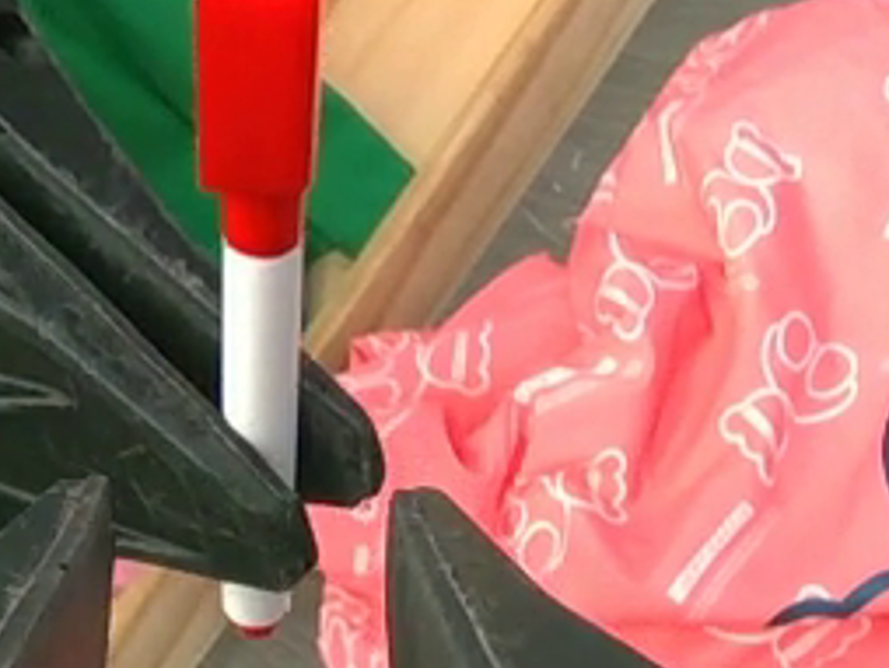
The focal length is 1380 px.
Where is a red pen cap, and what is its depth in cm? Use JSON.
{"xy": [257, 33], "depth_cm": 12.9}
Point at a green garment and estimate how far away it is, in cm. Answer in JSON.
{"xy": [110, 1], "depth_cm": 64.2}
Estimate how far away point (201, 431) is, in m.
0.169
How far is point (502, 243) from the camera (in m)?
0.659
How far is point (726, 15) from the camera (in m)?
0.659
